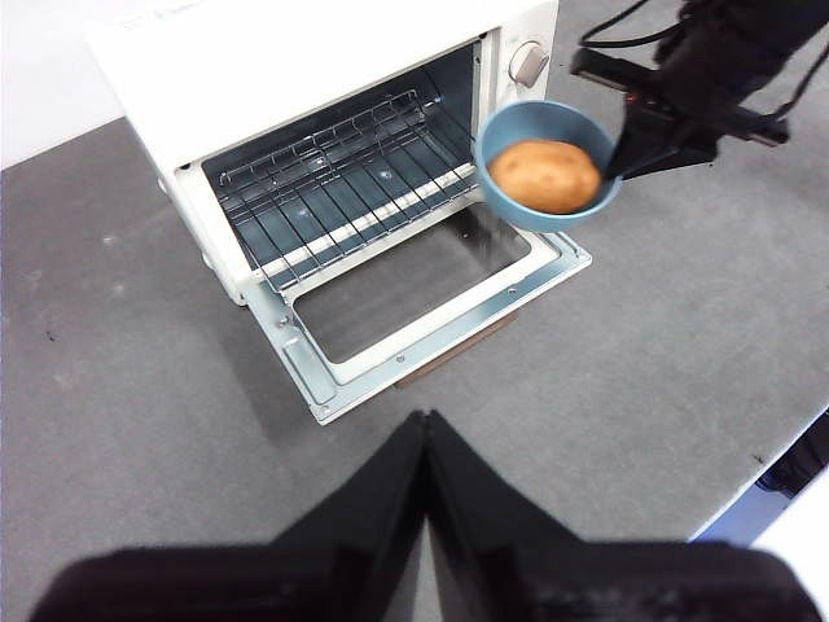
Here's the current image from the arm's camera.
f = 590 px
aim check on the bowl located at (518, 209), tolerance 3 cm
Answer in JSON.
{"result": false}
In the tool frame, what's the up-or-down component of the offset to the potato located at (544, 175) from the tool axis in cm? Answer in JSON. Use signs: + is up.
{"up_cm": 0.7}
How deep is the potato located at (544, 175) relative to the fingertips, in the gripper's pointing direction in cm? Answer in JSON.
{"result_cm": 38.7}
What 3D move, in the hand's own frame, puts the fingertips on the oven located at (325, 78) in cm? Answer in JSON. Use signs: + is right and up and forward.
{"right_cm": -7.6, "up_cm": 8.0, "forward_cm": 37.9}
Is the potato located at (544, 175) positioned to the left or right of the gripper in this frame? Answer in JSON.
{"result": "right"}
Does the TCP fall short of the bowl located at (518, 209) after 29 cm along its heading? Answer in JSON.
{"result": true}
